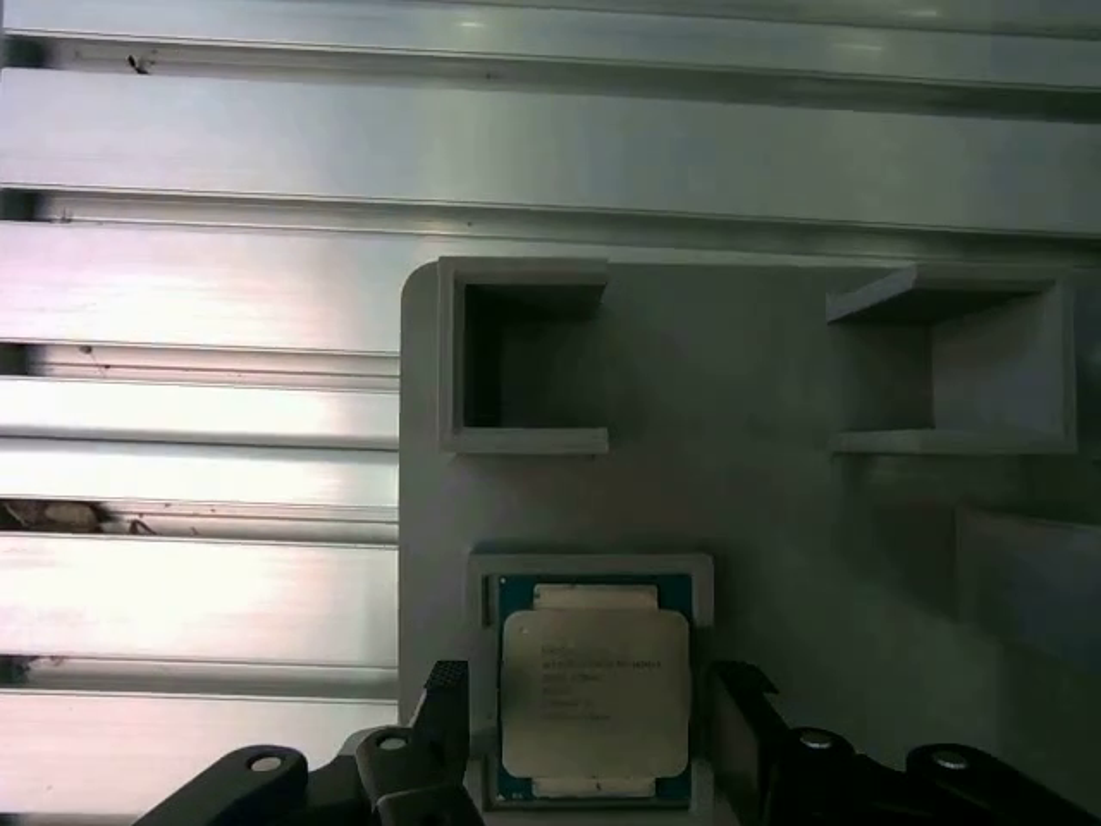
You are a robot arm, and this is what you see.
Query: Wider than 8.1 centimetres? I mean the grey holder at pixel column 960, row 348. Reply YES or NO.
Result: NO
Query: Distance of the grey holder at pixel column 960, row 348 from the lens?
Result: 15.9 centimetres from the camera.
